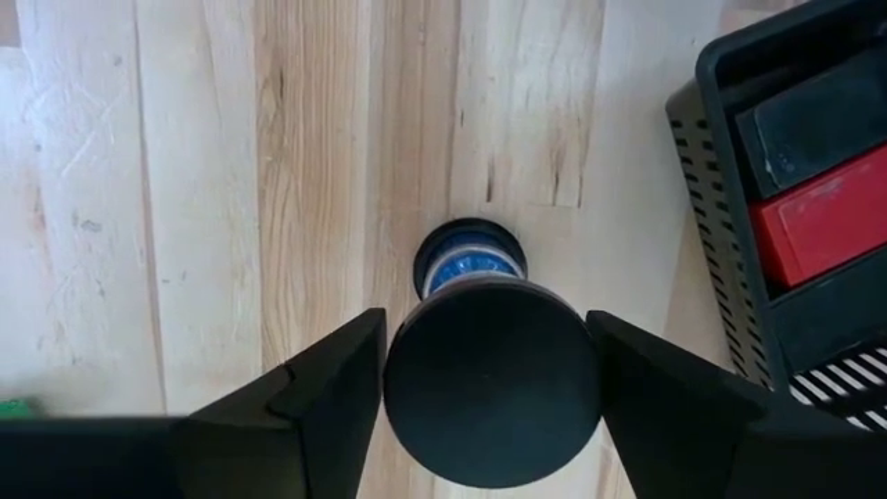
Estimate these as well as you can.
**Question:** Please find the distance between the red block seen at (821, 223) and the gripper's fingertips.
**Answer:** I'd put it at 0.145 meters.

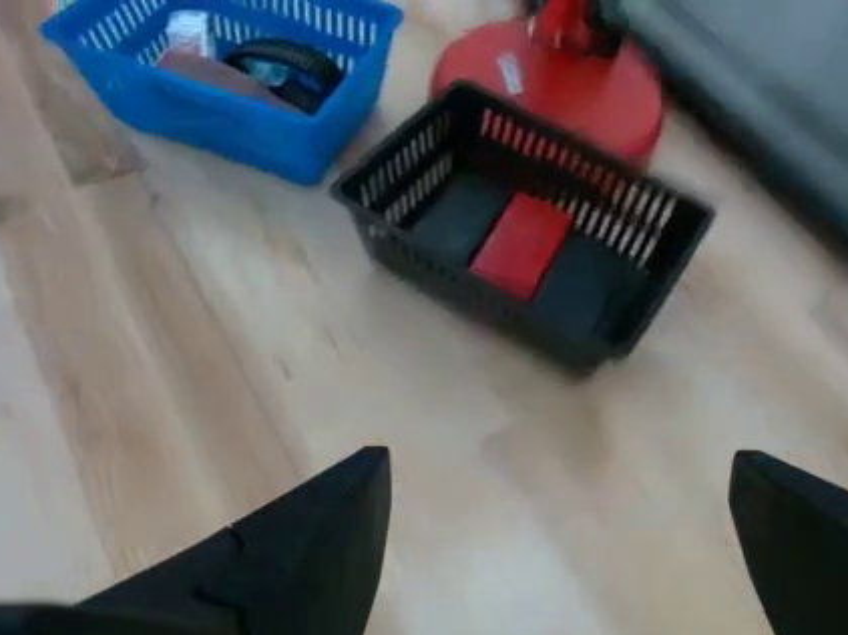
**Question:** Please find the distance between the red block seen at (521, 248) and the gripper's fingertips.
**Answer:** I'd put it at 0.244 meters.

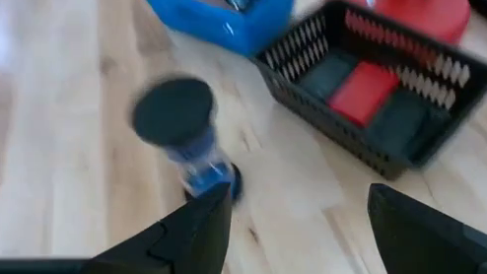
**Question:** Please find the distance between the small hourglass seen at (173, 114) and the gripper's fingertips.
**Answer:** I'd put it at 0.090 meters.

